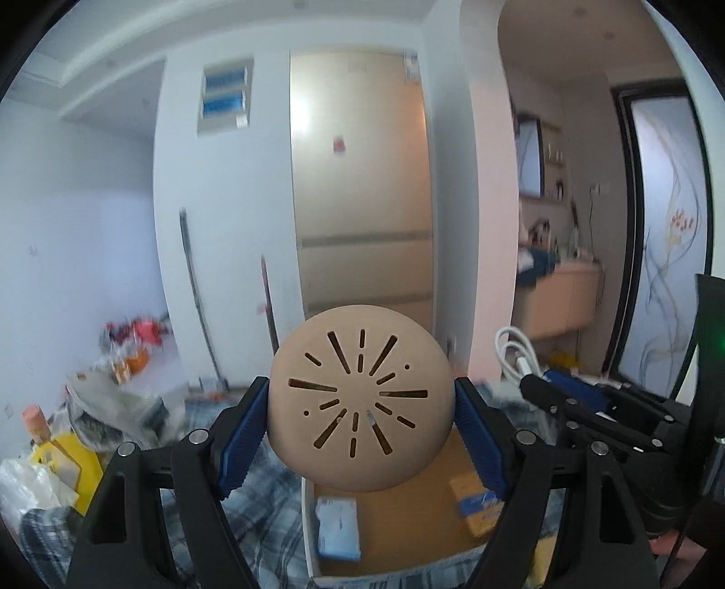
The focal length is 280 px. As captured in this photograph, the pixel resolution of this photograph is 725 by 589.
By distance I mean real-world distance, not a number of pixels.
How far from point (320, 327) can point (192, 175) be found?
65.10 inches

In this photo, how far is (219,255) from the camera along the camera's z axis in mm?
1413

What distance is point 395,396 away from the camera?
0.103m

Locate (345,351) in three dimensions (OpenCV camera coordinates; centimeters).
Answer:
(-0.7, 1.9, 11.1)

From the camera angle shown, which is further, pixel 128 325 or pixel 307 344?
pixel 128 325

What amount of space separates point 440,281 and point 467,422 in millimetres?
1598

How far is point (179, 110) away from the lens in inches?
42.68

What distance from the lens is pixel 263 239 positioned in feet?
4.686

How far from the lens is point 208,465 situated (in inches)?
2.47

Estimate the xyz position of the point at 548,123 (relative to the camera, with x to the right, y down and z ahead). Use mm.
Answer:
(1356, -1332, 1363)

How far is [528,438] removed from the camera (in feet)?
0.227

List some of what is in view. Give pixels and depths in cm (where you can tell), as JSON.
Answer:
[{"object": "yellow-blue packet", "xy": [476, 508], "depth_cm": 22.9}, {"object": "open cardboard box", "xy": [410, 535], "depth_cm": 22.2}, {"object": "blue-white packet", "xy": [338, 530], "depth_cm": 20.6}, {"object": "gold fridge", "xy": [363, 181], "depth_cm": 94.0}, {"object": "cable", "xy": [529, 353]}]

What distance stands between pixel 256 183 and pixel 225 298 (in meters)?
0.678

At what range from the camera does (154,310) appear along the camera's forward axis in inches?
105.51

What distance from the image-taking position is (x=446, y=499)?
26.5cm

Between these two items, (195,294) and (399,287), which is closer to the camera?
(399,287)

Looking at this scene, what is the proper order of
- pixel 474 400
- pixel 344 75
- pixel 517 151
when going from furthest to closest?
pixel 517 151 > pixel 344 75 > pixel 474 400

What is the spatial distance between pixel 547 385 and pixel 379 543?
234 mm
